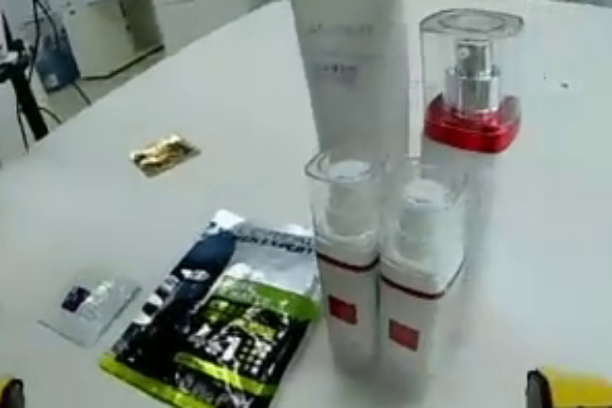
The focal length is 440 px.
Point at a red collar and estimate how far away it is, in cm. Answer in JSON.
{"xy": [468, 106], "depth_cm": 15.8}
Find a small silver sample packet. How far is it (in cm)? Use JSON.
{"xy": [94, 303], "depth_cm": 30.2}
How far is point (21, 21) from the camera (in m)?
3.686
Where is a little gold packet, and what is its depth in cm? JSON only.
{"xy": [162, 154], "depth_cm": 48.5}
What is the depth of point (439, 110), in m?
0.168
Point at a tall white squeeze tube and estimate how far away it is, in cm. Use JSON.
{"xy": [352, 75], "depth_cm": 18.7}
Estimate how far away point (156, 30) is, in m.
3.797
